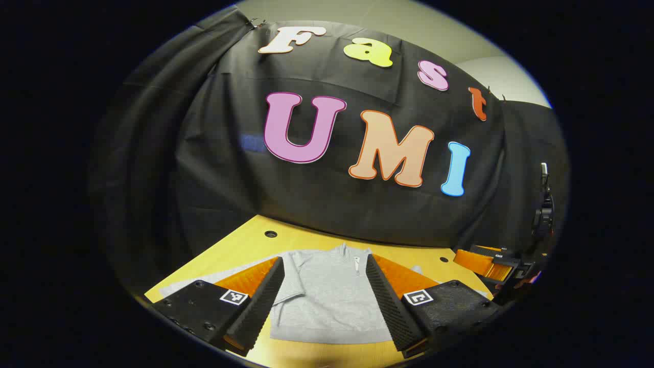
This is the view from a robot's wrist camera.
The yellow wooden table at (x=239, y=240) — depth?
47.5 cm.

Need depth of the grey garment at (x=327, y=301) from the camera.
30.4 cm from the camera.

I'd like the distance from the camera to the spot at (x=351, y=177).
About 60.2 cm.

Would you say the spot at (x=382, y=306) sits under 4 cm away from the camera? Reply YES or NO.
NO

